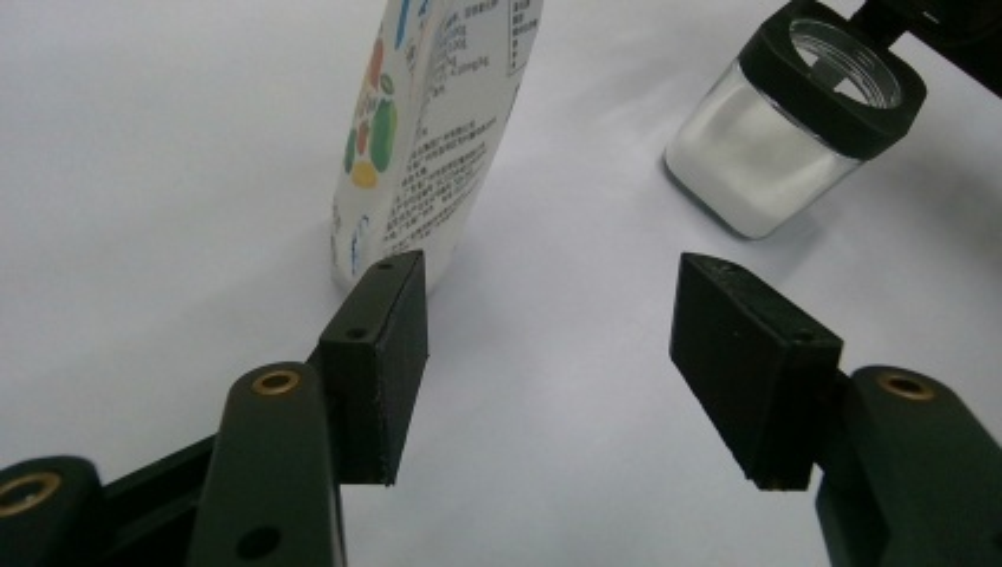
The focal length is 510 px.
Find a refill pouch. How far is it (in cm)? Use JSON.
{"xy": [454, 43], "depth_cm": 12.6}
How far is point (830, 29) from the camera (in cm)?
23.6
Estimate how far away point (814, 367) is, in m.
0.072
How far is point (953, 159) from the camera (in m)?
0.377
